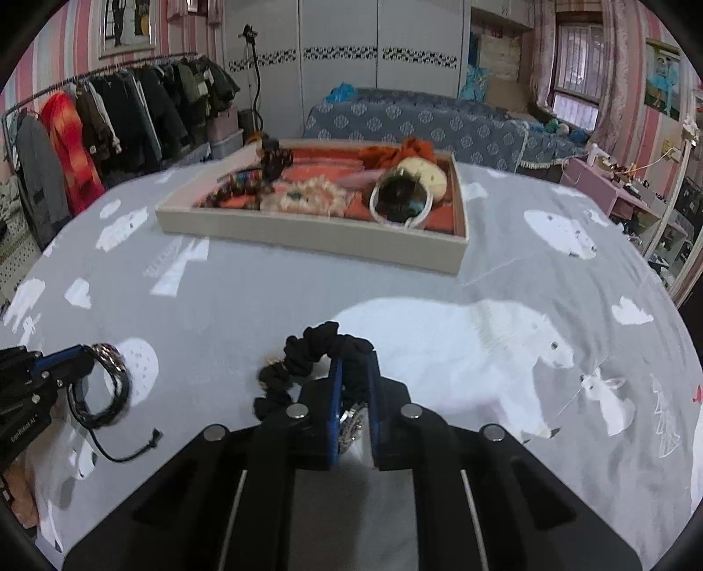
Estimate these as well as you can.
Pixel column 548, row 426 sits 111 mm from the camera.
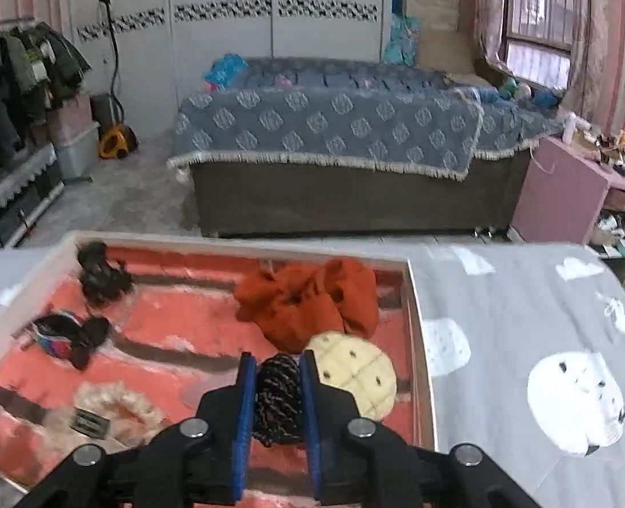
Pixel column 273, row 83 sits 2234 mm from the camera.
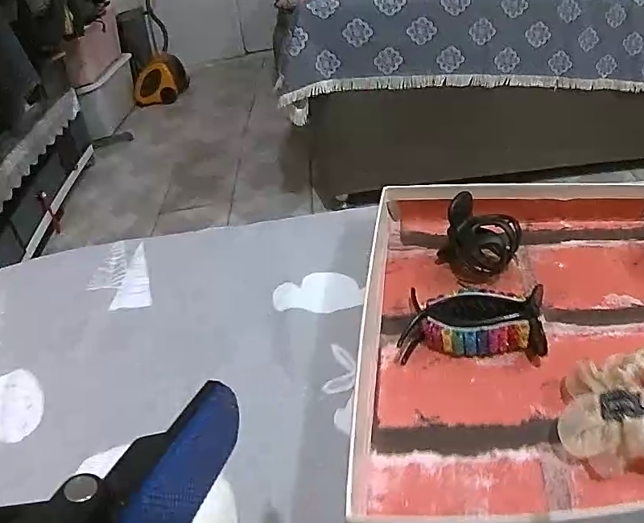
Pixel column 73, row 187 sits 2205 mm from the camera.
